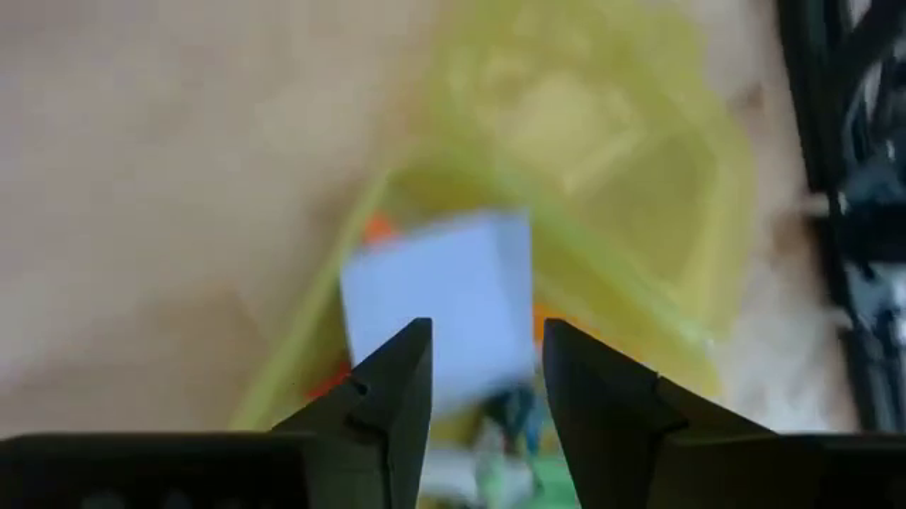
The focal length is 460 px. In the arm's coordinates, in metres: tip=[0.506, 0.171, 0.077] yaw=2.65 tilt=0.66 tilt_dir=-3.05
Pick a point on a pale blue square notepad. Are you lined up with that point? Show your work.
Pale blue square notepad: at (442, 307)
Going straight down, the gripper lands at: (398, 310)
Error right in the picture ≈ 0.016 m
Error up in the picture ≈ 0.000 m
Picture right, in the arm's axes = (cos(yaw), sin(yaw)) = (cos(2.65), sin(2.65)) = (-0.882, 0.472)
Picture up, in the arm's axes = (-sin(yaw), cos(yaw)) = (-0.472, -0.882)
Move = error right * picture right + error up * picture up = 0.016 * (-0.882, 0.472) + 0.000 * (-0.472, -0.882) = (-0.014, 0.008) m
Goal = tip + move = (0.506, 0.171) + (-0.014, 0.008) = (0.492, 0.179) m
Length of the move = sqrt((-0.014)^2 + 0.008^2) = 0.016 m
Lined up (within 0.02 m)? 0.016 < 0.02, so yes
